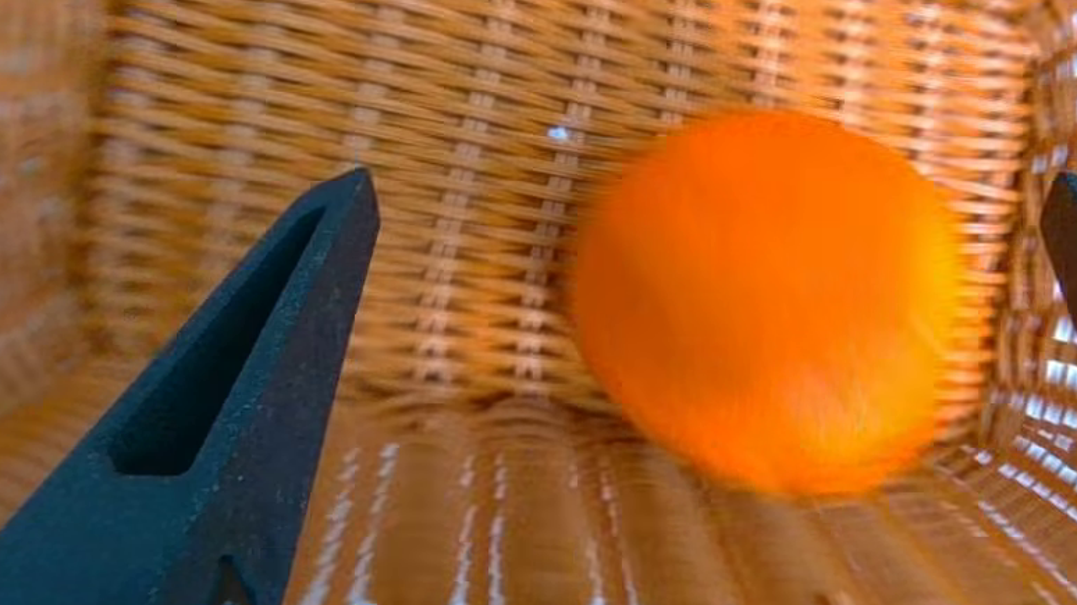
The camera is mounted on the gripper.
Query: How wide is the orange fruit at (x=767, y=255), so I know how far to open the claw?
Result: 6.6 cm
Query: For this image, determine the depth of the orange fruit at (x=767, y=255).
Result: 14.6 cm
